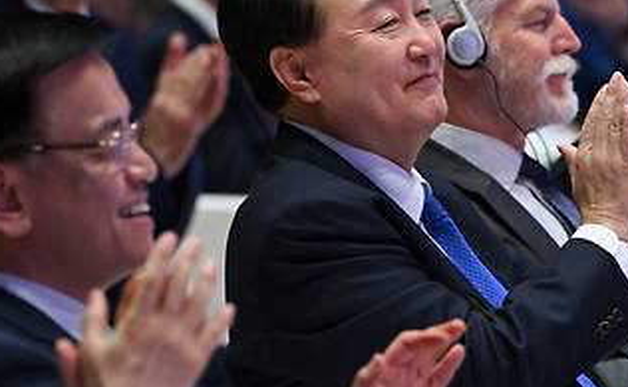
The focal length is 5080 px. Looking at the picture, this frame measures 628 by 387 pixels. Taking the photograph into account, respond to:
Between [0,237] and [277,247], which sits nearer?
[0,237]

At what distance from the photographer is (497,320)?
6037 mm

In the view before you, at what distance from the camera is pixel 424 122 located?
6.34m

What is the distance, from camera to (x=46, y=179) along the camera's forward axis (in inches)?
196

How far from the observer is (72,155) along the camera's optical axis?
5.02 meters

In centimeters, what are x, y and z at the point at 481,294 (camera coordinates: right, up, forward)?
(21, -13, 633)

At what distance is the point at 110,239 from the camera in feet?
16.4

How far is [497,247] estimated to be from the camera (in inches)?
268

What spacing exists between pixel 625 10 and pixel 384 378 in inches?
391

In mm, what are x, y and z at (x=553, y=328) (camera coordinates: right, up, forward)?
(282, -159, 5973)

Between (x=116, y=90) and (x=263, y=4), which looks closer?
(x=116, y=90)

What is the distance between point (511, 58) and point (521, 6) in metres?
0.12

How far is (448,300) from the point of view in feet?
19.8

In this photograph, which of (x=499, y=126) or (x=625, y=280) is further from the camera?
(x=499, y=126)

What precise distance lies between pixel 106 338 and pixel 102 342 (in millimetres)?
12

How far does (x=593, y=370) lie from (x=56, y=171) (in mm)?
1966

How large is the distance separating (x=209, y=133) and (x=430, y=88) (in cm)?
492

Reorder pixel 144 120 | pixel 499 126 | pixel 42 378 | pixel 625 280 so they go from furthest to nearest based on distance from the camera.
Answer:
1. pixel 144 120
2. pixel 499 126
3. pixel 625 280
4. pixel 42 378

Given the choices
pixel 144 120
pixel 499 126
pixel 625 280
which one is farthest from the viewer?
pixel 144 120

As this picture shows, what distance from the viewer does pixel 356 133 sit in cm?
637

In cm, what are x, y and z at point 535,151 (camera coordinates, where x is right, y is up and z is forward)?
(36, 7, 819)

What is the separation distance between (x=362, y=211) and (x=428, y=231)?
0.34m

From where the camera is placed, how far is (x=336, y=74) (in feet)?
20.9
